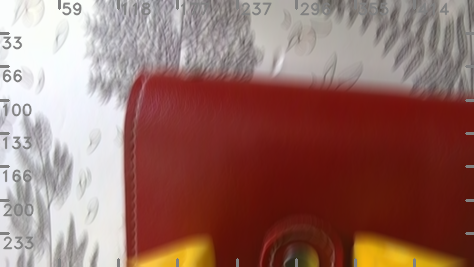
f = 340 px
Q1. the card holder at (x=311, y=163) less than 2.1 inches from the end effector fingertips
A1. yes

